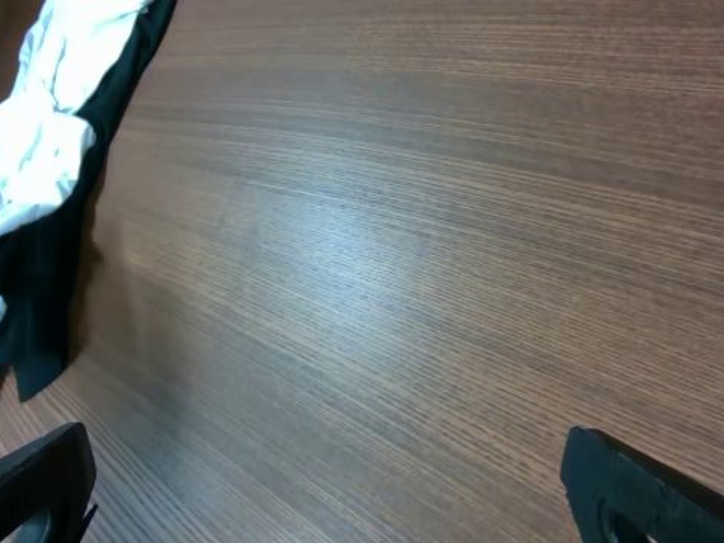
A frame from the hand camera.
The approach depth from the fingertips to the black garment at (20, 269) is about 31.5 centimetres.
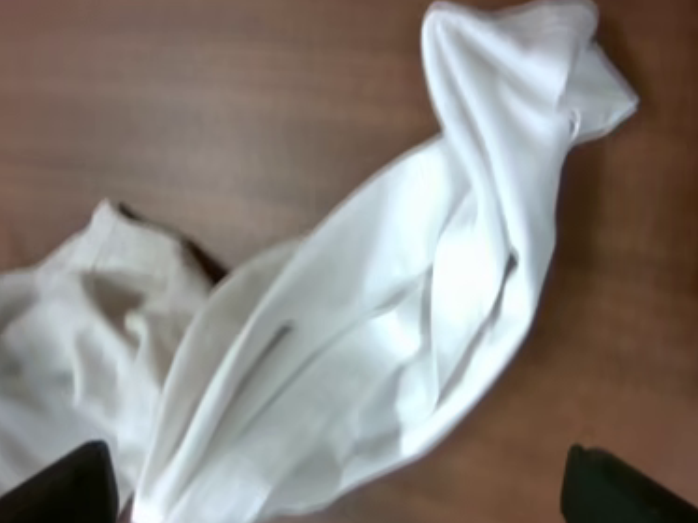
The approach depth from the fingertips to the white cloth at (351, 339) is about 20.1 centimetres.
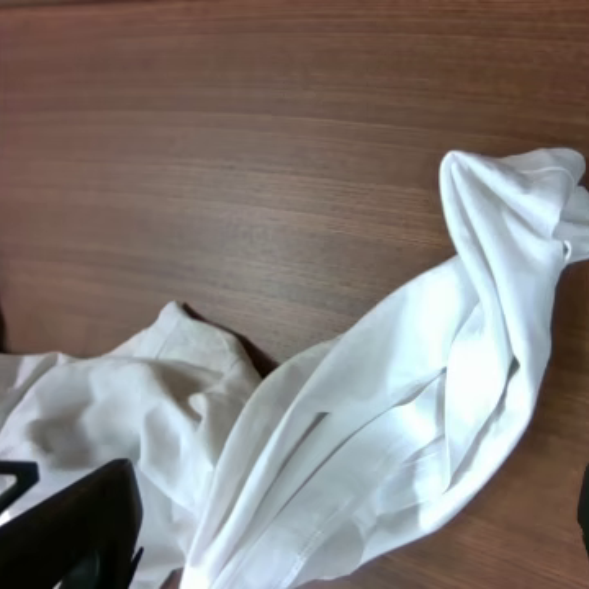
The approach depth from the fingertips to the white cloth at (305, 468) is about 16.3 centimetres.
